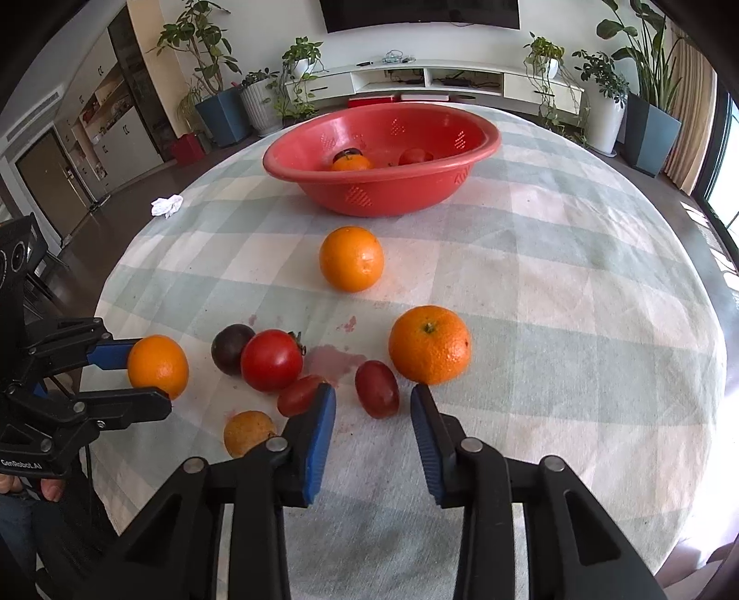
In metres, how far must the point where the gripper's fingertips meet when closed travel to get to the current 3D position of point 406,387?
0.018

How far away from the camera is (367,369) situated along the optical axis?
5.06 inches

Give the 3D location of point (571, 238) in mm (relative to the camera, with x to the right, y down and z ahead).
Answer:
(157, -64, 173)

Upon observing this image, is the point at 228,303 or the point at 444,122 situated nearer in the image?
the point at 228,303

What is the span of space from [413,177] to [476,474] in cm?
15.5

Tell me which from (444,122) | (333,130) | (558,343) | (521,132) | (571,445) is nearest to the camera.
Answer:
(571,445)

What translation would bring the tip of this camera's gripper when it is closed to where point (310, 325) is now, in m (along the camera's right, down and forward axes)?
(-0.036, -0.034, 0.035)

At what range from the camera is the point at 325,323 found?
0.537 feet

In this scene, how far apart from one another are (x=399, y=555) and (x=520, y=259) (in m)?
0.183

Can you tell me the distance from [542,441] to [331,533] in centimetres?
10.6

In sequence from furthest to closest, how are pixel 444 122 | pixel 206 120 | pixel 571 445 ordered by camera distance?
pixel 206 120, pixel 444 122, pixel 571 445

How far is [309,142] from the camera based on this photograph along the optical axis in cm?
23.7

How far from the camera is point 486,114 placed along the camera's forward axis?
0.348 m

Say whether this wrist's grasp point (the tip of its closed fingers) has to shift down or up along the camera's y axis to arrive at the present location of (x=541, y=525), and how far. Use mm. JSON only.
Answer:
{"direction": "down", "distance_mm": 18}

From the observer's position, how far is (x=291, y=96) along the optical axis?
5.041ft

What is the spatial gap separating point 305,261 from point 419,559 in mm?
192

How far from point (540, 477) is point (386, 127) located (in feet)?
1.067

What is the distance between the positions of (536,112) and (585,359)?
2.313m

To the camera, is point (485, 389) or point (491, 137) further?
point (491, 137)

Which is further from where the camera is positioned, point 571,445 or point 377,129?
point 377,129

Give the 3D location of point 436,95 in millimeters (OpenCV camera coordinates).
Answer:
(456, -1542, 1446)

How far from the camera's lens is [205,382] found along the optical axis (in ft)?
0.503

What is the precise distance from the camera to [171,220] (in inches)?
11.34

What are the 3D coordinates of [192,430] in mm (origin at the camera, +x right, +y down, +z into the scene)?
(-106, 66, 136)

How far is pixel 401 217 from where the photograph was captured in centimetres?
20.6

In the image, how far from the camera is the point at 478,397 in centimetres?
12.6

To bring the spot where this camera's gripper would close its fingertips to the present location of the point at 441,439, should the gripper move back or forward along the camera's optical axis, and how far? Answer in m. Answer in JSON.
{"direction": "back", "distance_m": 0.047}
